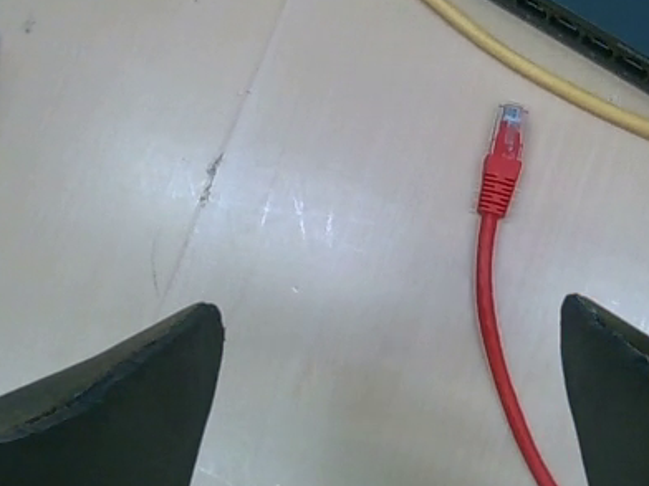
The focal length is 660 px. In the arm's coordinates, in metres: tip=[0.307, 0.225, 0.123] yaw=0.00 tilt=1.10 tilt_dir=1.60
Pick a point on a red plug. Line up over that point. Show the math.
Red plug: pixel (502, 167)
Going straight down, the gripper lands at: (415, 341)
Error right in the picture ≈ 0.034 m
Error up in the picture ≈ 0.062 m
Picture right, in the arm's axes = (cos(yaw), sin(yaw)) = (cos(0.00), sin(0.00)) = (1.000, 0.000)
Picture up, in the arm's axes = (-sin(yaw), cos(yaw)) = (0.000, 1.000)
Move = error right × picture right + error up × picture up = 0.034 × (1.000, 0.000) + 0.062 × (0.000, 1.000) = (0.034, 0.062) m
New position = tip + move = (0.307, 0.225) + (0.034, 0.062) = (0.341, 0.287) m
Length of the move = √(0.034² + 0.062²) = 0.071 m
Lined up to begin with (within 0.02 m)? 0.071 ≥ 0.02, so no
